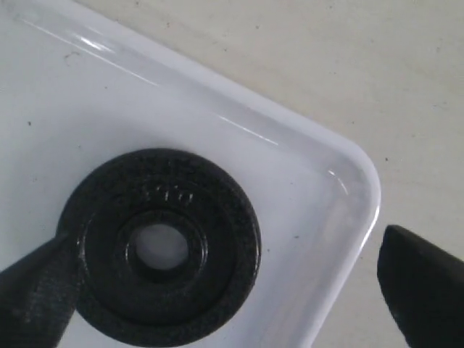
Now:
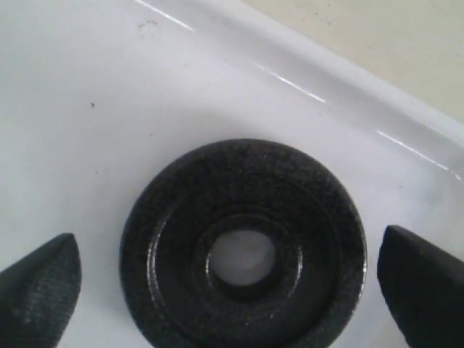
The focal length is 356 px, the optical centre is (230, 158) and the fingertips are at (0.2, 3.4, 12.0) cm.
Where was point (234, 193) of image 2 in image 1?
[147, 193]
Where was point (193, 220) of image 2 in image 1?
[115, 216]
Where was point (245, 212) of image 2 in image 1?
[156, 209]
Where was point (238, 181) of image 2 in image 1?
[150, 184]
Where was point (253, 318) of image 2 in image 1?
[167, 295]
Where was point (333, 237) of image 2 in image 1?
[229, 227]
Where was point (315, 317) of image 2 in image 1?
[217, 293]
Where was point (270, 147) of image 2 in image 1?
[174, 155]
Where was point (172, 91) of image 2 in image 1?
[97, 110]
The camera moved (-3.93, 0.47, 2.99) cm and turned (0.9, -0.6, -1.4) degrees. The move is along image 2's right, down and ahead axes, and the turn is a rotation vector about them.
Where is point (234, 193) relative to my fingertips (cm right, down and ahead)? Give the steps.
In image 1: (147, 193)
Lens distortion: small
Without the rotation = (147, 193) rotated by (-0.9, 0.6, 1.4) degrees = (150, 197)
Parallax in x = 150 - 234 = -84 px
Pixels from centre = 150 - 230 = -80 px
Depth = (focal length * move right - pixels from centre * move ahead) / parallax = (356 * (-3.93) - (-80) * 2.99) / (-84) = (-1399.08 - (-239.2)) / (-84) = -1159.88 / (-84) = 13.8 cm
Right of the camera = (x - centre x) * depth / focal length = (234 - 230) * 13.8 / 356 = 0.2 cm
Down from the camera = (y - centre y) * depth / focal length = (193 - 158) * 13.8 / 356 = 1.4 cm
Offset = (right, down, depth) - fingertips = (0.2, 1.4, 13.8) - (0.2, 3.4, 12.0) = (0.0, -2.0, 1.8) cm
Would closing now pinch that exact spot? no
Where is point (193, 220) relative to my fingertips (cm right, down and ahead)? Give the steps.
In image 1: (115, 216)
Lens distortion: small
Without the rotation = (115, 216) rotated by (-0.9, 0.6, 1.4) degrees = (117, 219)
Parallax in x = 117 - 193 = -76 px
Pixels from centre = 117 - 230 = -113 px
Depth = (focal length * move right - pixels from centre * move ahead) / parallax = (356 * (-3.93) - (-113) * 2.99) / (-76) = (-1399.08 - (-337.87)) / (-76) = -1061.21 / (-76) = 14.0 cm
Right of the camera = (x - centre x) * depth / focal length = (193 - 230) * 14.0 / 356 = -1.5 cm
Down from the camera = (y - centre y) * depth / focal length = (220 - 158) * 14.0 / 356 = 2.4 cm
Offset = (right, down, depth) - fingertips = (-1.5, 2.4, 14.0) - (0.2, 3.4, 12.0) = (-1.7, -1.0, 2.0) cm
Would closing now pinch that exact spot? no
